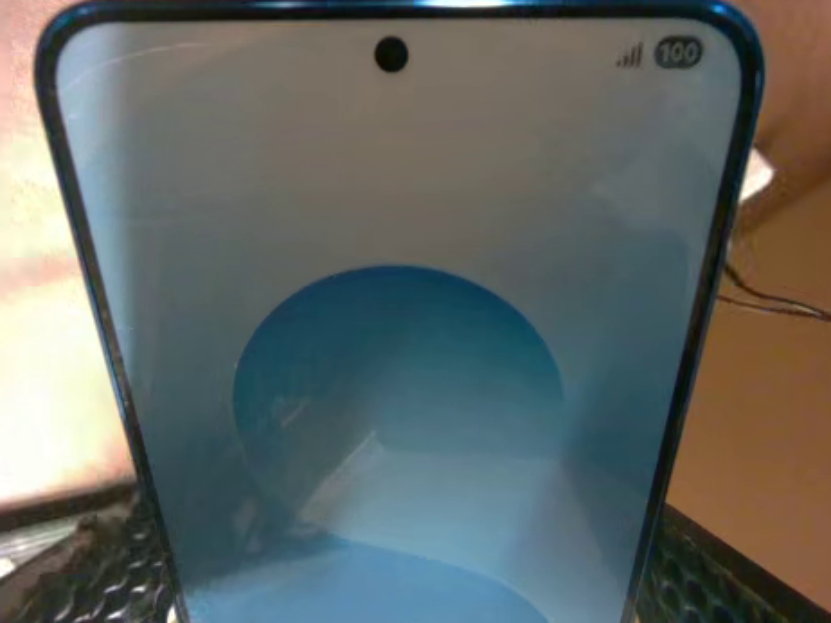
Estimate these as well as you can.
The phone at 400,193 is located 5.6 centimetres from the end effector's fingertips.
